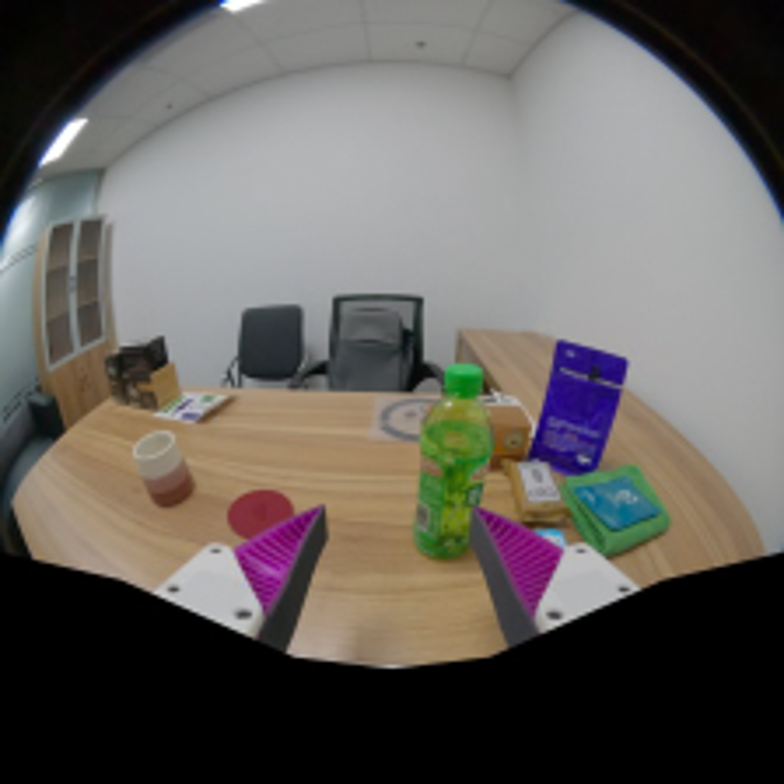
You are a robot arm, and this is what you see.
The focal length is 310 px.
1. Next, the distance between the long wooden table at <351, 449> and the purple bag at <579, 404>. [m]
0.358 m.
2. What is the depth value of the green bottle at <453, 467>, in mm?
238 mm.
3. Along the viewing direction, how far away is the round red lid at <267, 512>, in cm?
33.7 cm.
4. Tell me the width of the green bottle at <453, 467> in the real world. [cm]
5.6 cm.
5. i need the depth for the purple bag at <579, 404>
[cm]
38.5 cm.
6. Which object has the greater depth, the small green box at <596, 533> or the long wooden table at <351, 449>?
The long wooden table.
